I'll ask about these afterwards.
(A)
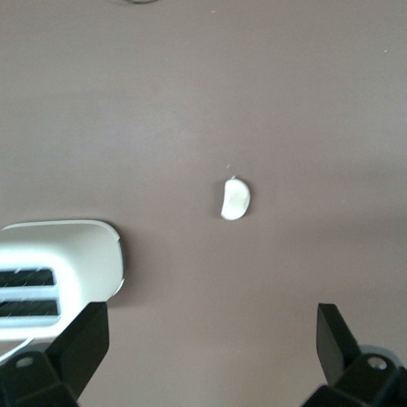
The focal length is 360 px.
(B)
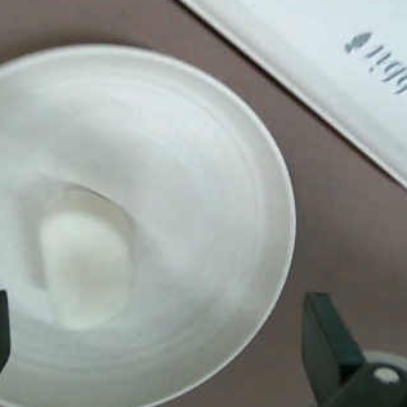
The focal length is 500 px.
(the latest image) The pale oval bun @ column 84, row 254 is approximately 4.7cm in width.
